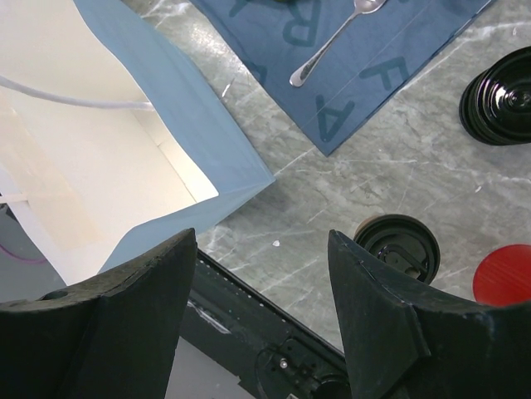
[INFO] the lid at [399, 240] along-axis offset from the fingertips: 4 in.
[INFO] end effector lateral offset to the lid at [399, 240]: Right by 5 in.
